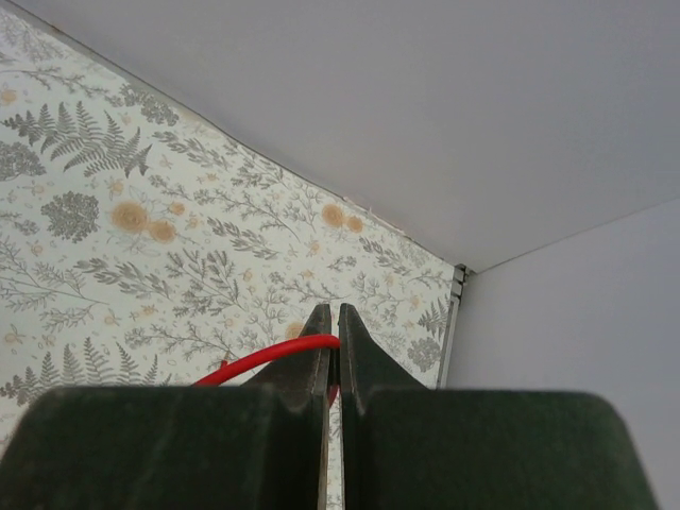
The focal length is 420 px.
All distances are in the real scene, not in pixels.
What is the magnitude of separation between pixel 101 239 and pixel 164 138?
16.6cm

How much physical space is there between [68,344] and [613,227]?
700 mm

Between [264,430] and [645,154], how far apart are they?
59.8 cm

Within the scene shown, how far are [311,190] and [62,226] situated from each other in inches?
13.30

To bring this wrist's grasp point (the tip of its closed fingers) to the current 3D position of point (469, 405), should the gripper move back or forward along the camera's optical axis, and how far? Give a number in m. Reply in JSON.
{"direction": "back", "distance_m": 0.116}

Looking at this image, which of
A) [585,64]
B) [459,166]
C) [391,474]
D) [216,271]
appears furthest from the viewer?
[459,166]

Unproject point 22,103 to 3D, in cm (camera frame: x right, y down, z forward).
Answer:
(-37.8, -18.5, 49.1)

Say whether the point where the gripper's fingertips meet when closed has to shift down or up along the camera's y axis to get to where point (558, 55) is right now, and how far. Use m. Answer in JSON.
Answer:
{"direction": "up", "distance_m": 0.228}

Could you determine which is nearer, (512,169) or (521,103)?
(521,103)

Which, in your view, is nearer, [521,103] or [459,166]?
[521,103]

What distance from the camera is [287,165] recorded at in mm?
661

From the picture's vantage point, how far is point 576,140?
1.632ft

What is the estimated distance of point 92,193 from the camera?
0.497 m

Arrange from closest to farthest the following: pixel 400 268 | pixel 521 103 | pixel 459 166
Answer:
pixel 521 103 → pixel 459 166 → pixel 400 268

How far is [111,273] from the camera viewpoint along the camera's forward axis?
480mm

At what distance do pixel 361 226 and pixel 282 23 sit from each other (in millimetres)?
319

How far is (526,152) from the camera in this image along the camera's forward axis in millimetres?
531

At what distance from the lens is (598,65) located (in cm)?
42.0

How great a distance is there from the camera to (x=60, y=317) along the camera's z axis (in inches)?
17.41

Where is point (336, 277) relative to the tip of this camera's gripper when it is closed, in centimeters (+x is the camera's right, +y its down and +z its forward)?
(-0.5, 0.8, 48.1)

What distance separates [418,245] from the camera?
73.5 centimetres

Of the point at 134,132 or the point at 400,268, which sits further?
the point at 400,268

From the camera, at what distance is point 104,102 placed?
1.772ft

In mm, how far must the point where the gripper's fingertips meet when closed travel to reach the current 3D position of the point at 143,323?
405

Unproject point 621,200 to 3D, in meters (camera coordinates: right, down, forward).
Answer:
(0.375, -0.079, 0.553)

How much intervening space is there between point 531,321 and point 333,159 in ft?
1.261

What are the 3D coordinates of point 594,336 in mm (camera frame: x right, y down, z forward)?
(324, 98, 528)
